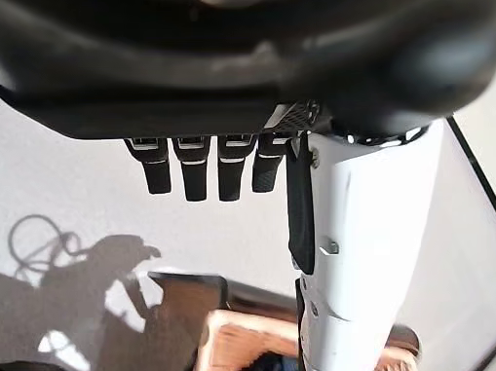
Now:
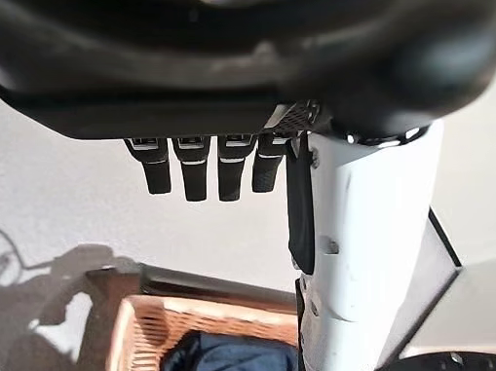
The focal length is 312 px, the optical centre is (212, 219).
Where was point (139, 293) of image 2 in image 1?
[221, 308]
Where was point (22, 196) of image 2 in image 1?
[95, 194]
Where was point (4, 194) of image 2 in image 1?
[79, 191]
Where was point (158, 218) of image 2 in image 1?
[217, 222]
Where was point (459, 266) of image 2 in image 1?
out of view
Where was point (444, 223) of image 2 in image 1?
out of view
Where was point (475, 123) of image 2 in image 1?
out of view
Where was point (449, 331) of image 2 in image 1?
out of view
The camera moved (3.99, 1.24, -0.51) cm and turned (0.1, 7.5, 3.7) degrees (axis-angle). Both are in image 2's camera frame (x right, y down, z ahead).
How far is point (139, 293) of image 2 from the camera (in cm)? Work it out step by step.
Match in image 1: (221, 308)
Lens distortion: small
Corrected for the turn = (221, 308) rotated by (-0.1, -7.5, -3.7) degrees = (186, 309)
Disparity in x = 186 - 139 = 47 px
Pixels from centre = 186 - 212 = -26 px
Depth = (focal length × move right - pixels from centre × move ahead) / disparity = (312 × 3.99 - (-26) × (-0.51)) / 47 = (1244.88 - 13.26) / 47 = 1231.62 / 47 = 26.2 cm
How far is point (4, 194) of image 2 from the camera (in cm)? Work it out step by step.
Match in image 1: (79, 191)
Lens distortion: small
Corrected for the turn = (79, 191) rotated by (-0.1, -7.5, -3.7) degrees = (26, 200)
Disparity in x = 26 - 4 = 22 px
Pixels from centre = 26 - 212 = -186 px
Depth = (focal length × move right - pixels from centre × move ahead) / disparity = (312 × 3.99 - (-186) × (-0.51)) / 22 = (1244.88 - 94.86) / 22 = 1150.02 / 22 = 52.3 cm
